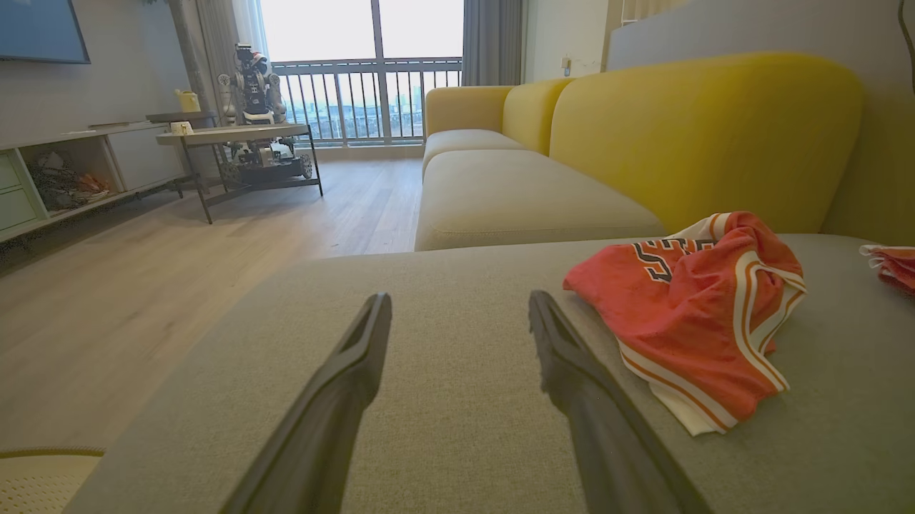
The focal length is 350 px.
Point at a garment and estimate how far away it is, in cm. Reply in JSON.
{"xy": [694, 293], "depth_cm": 28.5}
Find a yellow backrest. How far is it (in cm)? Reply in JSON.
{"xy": [716, 134], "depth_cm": 69.4}
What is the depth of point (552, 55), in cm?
252.3
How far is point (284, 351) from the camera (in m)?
0.336
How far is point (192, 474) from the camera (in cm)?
23.1
